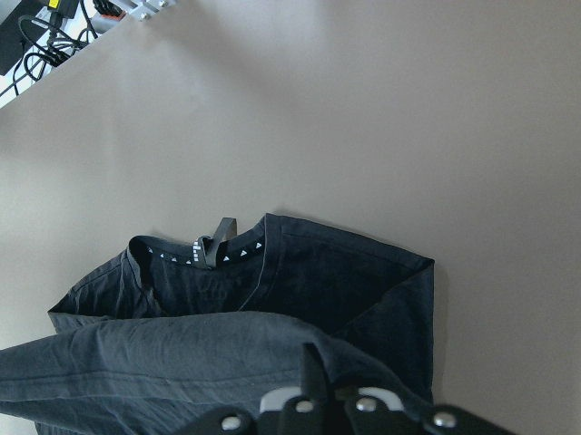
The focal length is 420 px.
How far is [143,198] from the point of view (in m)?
0.519

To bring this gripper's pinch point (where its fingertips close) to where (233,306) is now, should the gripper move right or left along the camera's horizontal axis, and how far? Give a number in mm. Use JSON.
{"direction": "left", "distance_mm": 75}

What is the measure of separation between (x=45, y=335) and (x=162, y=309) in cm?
24.7

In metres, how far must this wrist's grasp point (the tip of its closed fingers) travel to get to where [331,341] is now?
0.012

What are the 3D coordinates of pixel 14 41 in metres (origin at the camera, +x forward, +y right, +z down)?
(0.831, -0.563, -0.347)

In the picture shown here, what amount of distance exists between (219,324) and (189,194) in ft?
0.886

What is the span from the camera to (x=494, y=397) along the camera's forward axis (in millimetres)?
309

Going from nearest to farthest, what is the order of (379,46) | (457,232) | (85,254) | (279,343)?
(279,343) → (457,232) → (379,46) → (85,254)

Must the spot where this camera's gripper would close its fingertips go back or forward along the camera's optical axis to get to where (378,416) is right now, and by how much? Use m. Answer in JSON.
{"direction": "back", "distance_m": 0.051}

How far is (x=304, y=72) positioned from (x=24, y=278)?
0.536 m

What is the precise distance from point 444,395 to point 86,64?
0.625 m

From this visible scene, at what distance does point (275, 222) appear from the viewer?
15.95 inches

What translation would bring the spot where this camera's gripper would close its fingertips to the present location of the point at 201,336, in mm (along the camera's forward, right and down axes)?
(76, -64, 9)

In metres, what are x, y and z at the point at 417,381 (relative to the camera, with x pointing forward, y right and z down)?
(0.331, 0.096, 0.132)

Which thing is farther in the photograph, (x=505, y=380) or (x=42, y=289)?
(x=42, y=289)

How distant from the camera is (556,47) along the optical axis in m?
0.306

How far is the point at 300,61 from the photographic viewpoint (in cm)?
42.3

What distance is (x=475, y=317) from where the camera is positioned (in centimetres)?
32.2

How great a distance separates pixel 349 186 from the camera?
0.383 m

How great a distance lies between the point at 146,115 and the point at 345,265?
0.332 m

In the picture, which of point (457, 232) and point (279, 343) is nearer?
point (279, 343)

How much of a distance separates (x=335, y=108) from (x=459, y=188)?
0.451 feet

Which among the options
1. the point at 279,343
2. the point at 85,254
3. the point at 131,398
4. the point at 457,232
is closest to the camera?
the point at 279,343

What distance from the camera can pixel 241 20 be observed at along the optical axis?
1.536ft

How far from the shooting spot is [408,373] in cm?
33.4

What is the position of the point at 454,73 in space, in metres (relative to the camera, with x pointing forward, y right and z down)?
(0.344, 0.130, -0.116)
